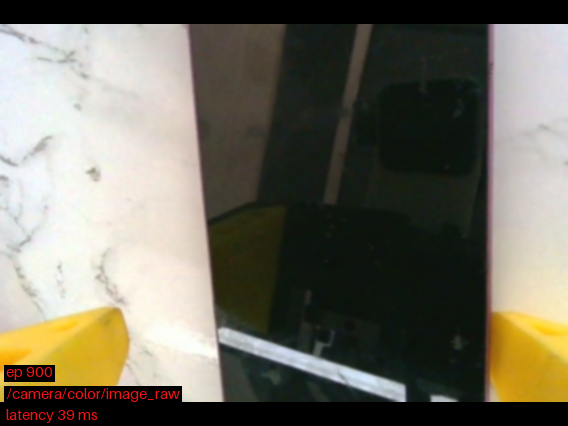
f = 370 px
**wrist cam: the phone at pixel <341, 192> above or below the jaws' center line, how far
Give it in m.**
up by 0.034

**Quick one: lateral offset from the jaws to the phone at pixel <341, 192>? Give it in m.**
right by 0.008

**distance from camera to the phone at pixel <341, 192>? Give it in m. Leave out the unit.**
0.087

